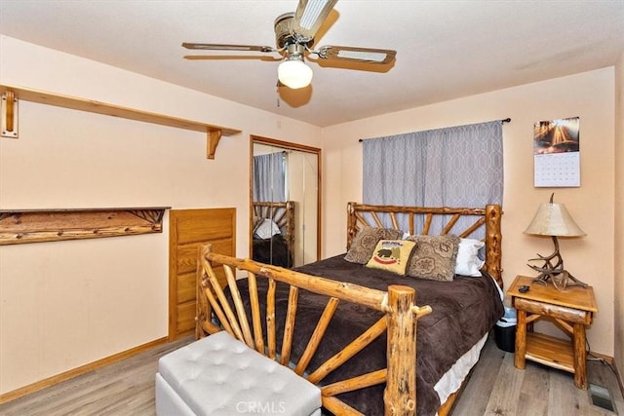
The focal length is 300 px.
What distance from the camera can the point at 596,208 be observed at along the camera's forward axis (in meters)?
2.50

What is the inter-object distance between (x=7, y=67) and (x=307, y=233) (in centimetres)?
326

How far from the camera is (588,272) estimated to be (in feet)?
8.34

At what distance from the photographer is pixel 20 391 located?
82.7 inches

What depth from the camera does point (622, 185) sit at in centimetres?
217

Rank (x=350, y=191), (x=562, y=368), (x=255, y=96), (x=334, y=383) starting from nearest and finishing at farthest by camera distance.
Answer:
(x=334, y=383), (x=562, y=368), (x=255, y=96), (x=350, y=191)

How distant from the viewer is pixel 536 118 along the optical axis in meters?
2.76

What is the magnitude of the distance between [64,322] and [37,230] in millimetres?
739

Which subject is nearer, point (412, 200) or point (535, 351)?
point (535, 351)

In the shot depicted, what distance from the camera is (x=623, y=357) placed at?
2088 millimetres

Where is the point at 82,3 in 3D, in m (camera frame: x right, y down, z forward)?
(-1.28, -1.14, 1.67)

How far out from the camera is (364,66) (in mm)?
2381

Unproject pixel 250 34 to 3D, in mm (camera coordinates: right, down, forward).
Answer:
(-406, -1139, 1968)

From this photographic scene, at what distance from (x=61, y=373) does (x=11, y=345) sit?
1.35ft

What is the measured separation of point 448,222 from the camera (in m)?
3.23

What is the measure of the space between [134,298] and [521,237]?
11.9 feet

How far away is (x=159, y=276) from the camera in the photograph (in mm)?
2836

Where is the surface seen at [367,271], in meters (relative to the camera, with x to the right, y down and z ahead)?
(0.52, 0.60, 2.83)

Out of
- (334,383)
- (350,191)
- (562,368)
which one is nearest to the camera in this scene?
(334,383)

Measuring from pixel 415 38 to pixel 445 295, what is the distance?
179 cm

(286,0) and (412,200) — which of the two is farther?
(412,200)

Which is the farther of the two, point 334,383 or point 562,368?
point 562,368

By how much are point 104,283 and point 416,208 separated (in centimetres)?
316
